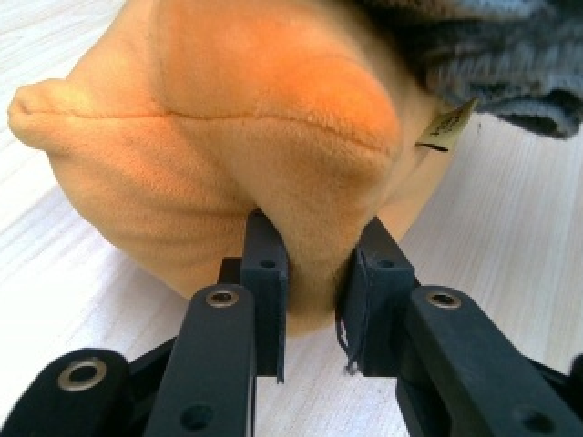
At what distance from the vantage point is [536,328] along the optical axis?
7.10 inches

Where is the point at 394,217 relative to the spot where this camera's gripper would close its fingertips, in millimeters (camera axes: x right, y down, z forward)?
(32, -2, 32)

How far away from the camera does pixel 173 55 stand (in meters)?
0.100

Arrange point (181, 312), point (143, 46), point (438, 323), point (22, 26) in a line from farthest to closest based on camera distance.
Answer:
1. point (22, 26)
2. point (181, 312)
3. point (143, 46)
4. point (438, 323)

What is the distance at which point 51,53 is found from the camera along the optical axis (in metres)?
0.228

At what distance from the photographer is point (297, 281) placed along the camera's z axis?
93 mm

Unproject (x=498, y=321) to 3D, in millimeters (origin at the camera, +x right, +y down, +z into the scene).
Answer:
(92, 46, 179)

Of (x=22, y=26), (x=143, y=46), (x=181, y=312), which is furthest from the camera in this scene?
(x=22, y=26)

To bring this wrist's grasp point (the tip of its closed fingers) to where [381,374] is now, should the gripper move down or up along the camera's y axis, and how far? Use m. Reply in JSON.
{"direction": "down", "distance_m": 0.031}

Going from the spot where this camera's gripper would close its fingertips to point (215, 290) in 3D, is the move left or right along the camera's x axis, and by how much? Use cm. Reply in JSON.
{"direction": "left", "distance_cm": 2.0}

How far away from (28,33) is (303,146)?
250 mm

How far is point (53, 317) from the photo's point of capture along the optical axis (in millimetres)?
145

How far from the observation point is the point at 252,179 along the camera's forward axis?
0.275ft

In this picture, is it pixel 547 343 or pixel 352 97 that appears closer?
pixel 352 97

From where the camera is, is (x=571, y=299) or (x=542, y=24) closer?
(x=542, y=24)

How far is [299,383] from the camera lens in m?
0.148

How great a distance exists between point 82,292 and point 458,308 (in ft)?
0.456

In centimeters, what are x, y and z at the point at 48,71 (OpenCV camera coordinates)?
(-13.8, -8.4, 21.8)

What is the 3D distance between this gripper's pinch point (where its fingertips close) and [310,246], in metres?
0.026

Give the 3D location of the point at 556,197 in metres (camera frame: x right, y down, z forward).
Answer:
(0.152, -0.012, 0.232)

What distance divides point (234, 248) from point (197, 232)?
0.011 metres

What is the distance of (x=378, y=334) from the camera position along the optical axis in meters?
0.081

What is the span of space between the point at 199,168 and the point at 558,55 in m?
0.096

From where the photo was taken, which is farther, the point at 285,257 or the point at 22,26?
the point at 22,26

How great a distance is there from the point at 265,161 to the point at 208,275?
0.051 meters

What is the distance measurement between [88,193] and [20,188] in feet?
0.351

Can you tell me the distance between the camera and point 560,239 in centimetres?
21.4
